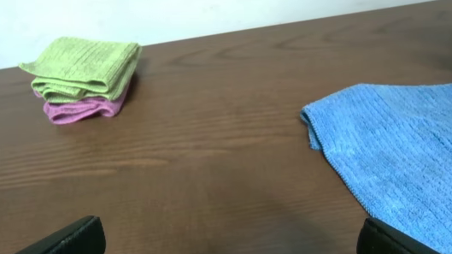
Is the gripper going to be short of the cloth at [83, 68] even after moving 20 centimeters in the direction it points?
yes

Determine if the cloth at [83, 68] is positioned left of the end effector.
yes

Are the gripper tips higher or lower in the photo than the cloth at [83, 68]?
lower

